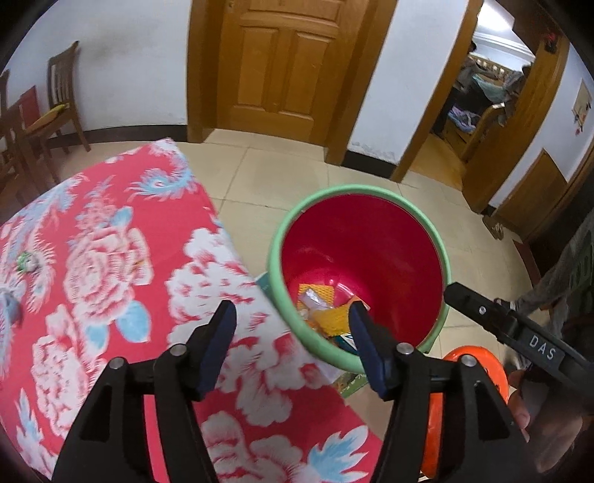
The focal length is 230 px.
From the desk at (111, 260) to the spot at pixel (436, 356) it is 103.8 cm.
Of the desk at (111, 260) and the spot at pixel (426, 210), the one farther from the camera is the spot at pixel (426, 210).
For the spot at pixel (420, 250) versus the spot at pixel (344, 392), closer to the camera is the spot at pixel (420, 250).
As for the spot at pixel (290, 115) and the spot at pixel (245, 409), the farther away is the spot at pixel (290, 115).
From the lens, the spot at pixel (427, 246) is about 29.7 cm away.
